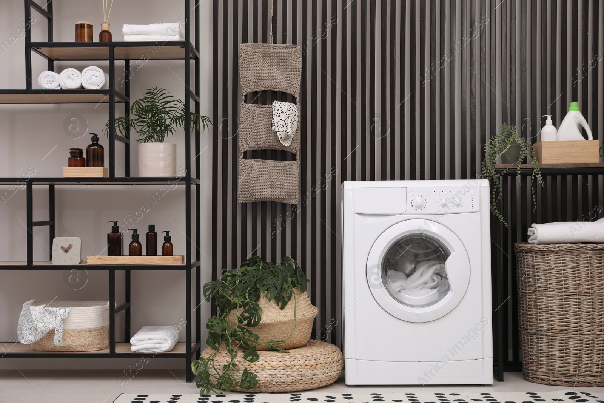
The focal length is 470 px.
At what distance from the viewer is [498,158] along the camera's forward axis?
8.88 ft

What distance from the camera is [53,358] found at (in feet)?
8.35

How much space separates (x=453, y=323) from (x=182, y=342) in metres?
1.45

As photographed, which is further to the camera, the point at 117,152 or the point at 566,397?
the point at 117,152

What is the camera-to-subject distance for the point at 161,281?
267 centimetres

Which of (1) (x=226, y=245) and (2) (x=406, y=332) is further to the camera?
(1) (x=226, y=245)

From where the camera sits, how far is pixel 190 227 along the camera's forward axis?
2.46m

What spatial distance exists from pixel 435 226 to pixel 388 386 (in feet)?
2.59

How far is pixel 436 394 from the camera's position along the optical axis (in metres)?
2.12

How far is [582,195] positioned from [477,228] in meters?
0.88

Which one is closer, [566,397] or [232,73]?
[566,397]

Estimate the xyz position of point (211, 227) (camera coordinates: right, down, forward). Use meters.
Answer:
(-0.52, 0.15, 2.71)

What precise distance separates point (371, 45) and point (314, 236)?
114 cm

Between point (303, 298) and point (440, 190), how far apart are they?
84cm

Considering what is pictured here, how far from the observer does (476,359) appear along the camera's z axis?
2201 mm

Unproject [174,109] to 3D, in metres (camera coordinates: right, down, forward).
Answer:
(-0.72, -0.52, 2.67)

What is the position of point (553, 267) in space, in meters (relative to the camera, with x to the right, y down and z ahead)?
(1.18, 0.31, 2.22)

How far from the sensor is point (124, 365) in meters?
2.62

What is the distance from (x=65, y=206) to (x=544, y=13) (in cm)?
292

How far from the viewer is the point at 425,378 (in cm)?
220

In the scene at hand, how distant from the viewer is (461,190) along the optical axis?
2.22 m
